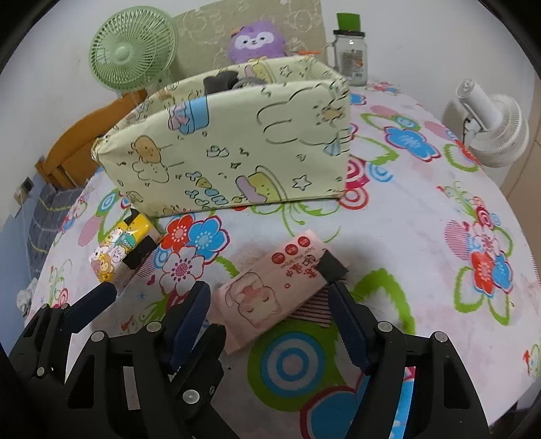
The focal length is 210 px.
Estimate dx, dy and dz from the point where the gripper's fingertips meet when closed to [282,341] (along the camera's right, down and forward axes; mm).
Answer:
(7, 28, -19)

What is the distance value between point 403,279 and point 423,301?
22 millimetres

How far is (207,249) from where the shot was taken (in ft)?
0.519

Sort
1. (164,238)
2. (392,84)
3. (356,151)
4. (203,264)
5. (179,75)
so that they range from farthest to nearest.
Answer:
1. (179,75)
2. (392,84)
3. (356,151)
4. (164,238)
5. (203,264)

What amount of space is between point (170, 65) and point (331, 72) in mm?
598

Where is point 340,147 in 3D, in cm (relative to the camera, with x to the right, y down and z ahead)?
(4.7, -5.5, 12.2)

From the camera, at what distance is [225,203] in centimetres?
16.7

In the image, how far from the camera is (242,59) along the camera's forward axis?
13.44 inches

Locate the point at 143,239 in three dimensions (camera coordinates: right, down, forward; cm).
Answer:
(-10.6, 0.7, 15.4)

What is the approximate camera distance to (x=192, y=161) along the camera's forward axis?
5.13 inches

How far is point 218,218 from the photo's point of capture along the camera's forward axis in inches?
6.84

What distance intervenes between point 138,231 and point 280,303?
12.9 centimetres

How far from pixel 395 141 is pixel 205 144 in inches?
8.72

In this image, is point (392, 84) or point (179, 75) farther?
point (179, 75)

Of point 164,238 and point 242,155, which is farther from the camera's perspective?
point 164,238

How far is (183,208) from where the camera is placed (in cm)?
17.3

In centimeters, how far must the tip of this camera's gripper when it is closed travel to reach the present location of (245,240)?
4.5

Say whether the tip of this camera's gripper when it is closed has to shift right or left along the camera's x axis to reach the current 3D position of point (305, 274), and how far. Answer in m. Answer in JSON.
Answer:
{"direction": "right", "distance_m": 0.021}

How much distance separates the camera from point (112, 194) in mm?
251

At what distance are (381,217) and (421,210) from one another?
4.2 cm

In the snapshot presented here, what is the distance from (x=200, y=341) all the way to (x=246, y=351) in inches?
1.42

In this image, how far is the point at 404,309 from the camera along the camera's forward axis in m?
0.105

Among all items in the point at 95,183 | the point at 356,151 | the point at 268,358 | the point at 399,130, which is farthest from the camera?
the point at 95,183

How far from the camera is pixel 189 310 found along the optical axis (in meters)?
0.083

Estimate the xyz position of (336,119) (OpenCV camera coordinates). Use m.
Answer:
(0.039, -0.066, 0.105)

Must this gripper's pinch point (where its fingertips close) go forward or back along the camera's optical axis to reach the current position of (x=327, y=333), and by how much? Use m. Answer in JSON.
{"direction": "back", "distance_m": 0.021}

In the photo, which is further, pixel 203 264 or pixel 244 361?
pixel 203 264
